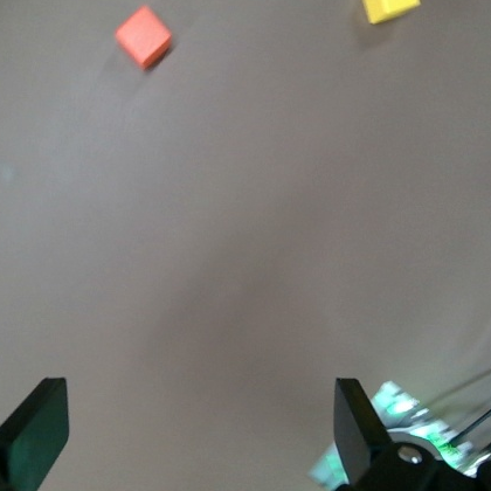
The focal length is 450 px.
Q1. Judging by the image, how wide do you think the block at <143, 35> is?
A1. About 5.5 centimeters, judging by the image.

